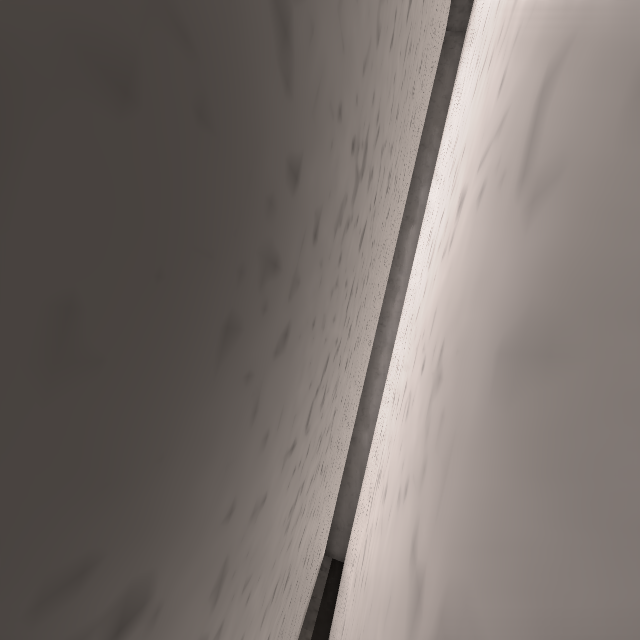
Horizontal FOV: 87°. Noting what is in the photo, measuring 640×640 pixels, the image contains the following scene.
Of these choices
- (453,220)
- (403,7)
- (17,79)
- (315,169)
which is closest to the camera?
(17,79)

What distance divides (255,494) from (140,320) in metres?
0.252

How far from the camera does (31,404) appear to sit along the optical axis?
0.090m

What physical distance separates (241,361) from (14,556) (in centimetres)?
13.3

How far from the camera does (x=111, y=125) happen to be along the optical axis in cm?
9.5

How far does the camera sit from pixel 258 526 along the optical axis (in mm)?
352

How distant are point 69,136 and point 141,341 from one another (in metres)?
0.068

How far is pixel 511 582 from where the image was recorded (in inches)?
2.53

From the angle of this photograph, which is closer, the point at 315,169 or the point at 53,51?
the point at 53,51

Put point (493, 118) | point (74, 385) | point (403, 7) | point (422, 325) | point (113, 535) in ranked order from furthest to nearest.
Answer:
1. point (403, 7)
2. point (422, 325)
3. point (493, 118)
4. point (113, 535)
5. point (74, 385)

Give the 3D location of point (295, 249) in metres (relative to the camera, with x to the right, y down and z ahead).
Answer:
(-0.020, -0.056, 0.269)

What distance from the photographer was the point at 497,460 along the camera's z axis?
0.084 meters

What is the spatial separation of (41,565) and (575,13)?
23.7cm

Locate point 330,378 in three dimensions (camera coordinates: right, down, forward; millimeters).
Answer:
(19, 107, 617)

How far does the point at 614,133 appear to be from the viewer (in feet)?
0.211

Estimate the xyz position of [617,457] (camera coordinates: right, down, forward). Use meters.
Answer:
(0.040, 0.018, 0.045)

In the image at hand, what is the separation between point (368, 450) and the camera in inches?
75.90

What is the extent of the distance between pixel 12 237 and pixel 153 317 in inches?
2.15

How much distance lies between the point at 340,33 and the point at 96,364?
29.2 centimetres

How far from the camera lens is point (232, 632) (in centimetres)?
34.5

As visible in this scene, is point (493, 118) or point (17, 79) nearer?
point (17, 79)

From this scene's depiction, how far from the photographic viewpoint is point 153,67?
0.104 m

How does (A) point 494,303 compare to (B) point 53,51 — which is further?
(A) point 494,303
